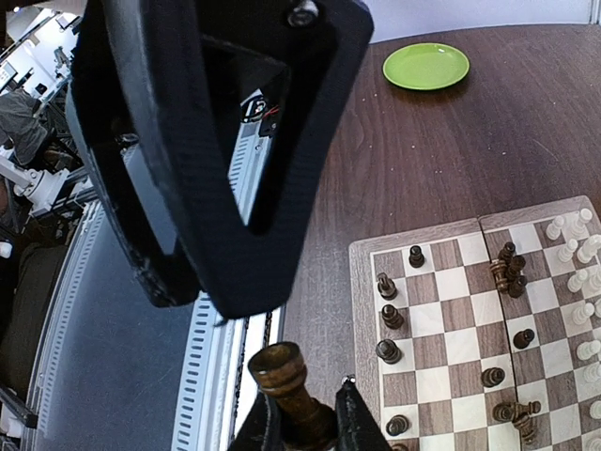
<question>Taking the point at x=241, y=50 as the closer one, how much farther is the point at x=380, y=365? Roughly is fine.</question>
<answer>That's about 8 in.</answer>
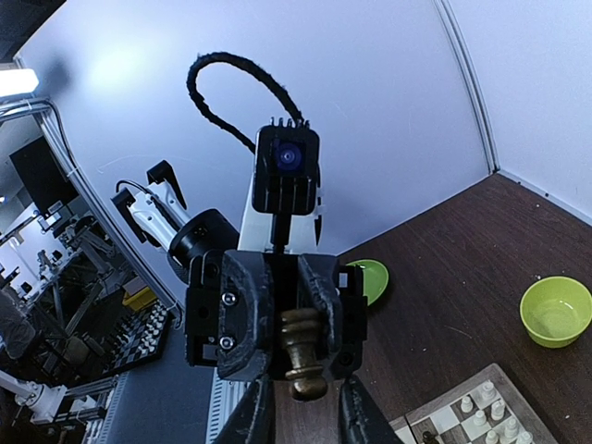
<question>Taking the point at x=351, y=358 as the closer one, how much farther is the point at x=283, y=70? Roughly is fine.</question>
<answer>That's about 19 in.</answer>
